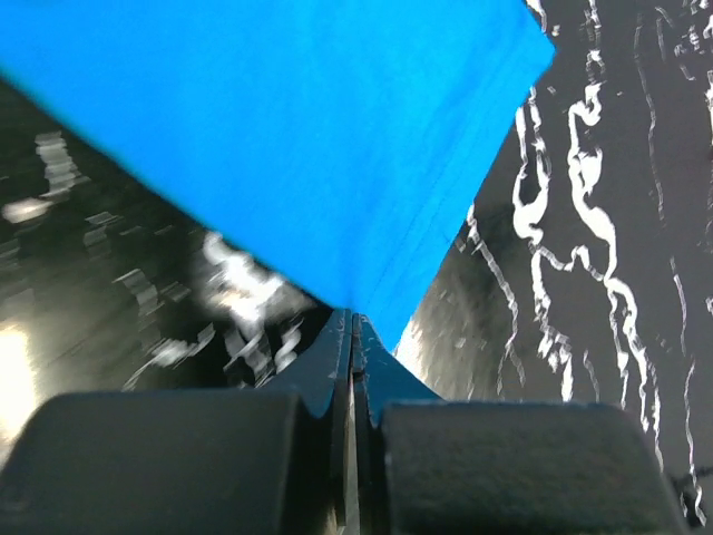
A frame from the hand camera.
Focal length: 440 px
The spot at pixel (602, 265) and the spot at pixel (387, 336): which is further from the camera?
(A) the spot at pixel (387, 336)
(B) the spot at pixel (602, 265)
(B) the spot at pixel (602, 265)
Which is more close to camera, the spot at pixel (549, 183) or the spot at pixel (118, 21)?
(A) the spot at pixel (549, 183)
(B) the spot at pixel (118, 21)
(B) the spot at pixel (118, 21)
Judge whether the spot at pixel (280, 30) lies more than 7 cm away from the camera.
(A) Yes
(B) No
(A) Yes
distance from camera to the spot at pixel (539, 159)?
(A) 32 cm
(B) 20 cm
(B) 20 cm
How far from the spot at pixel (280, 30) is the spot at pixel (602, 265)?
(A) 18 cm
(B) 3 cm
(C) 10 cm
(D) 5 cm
(A) 18 cm
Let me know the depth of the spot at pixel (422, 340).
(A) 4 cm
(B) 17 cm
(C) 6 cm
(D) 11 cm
(B) 17 cm
